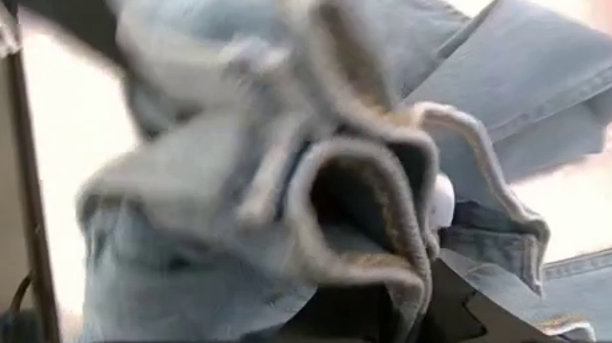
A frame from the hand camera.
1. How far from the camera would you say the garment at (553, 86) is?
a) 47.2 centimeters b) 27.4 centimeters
b
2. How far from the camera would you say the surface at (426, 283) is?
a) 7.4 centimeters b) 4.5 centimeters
a
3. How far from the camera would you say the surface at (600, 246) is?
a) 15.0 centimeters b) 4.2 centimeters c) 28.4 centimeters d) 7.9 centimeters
c
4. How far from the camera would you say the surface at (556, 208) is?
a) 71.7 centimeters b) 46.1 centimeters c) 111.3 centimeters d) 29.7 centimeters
d
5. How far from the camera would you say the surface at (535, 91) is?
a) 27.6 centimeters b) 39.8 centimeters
a
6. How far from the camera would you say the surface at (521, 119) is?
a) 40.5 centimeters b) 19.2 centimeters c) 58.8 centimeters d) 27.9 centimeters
d
